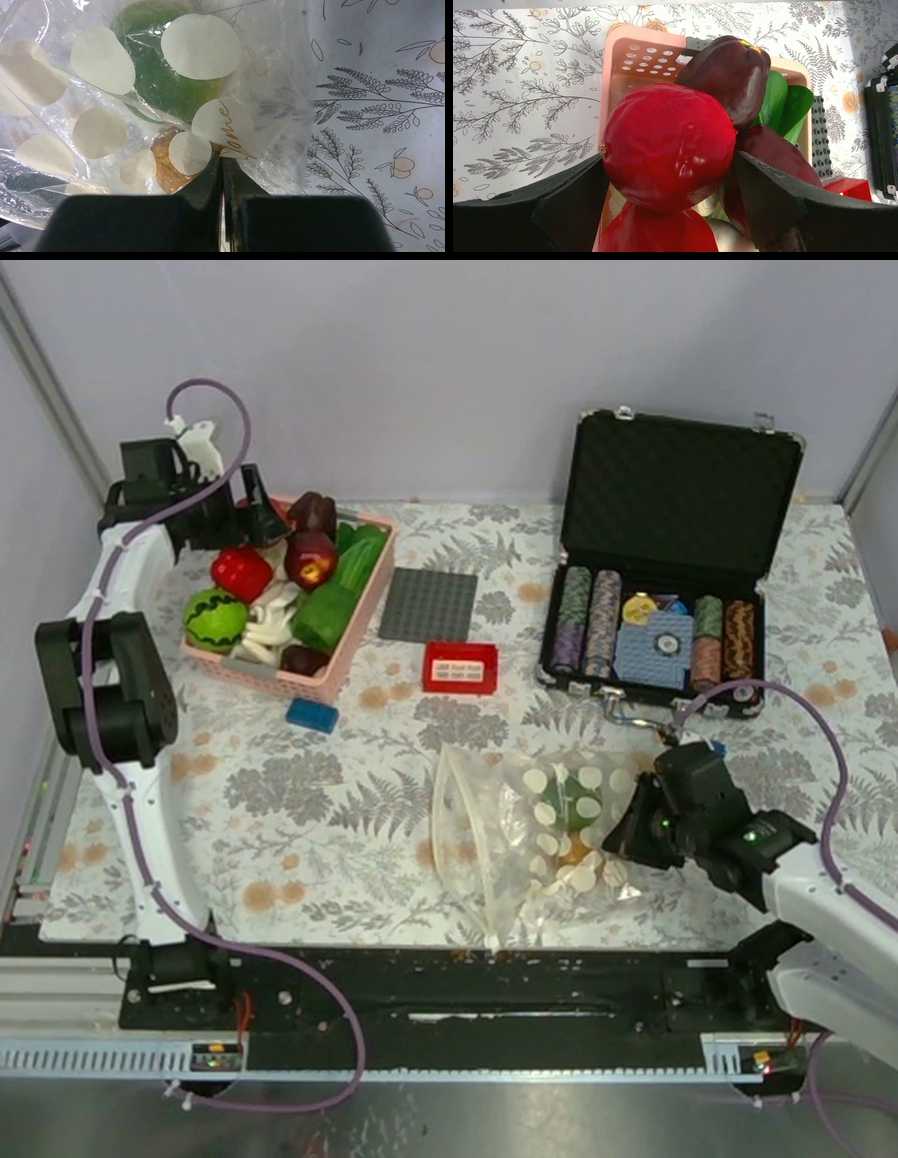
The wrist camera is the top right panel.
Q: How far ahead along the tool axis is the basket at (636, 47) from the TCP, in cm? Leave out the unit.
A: 9.2
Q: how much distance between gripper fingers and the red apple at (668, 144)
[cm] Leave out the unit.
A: 5.2
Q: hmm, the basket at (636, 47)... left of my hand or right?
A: left
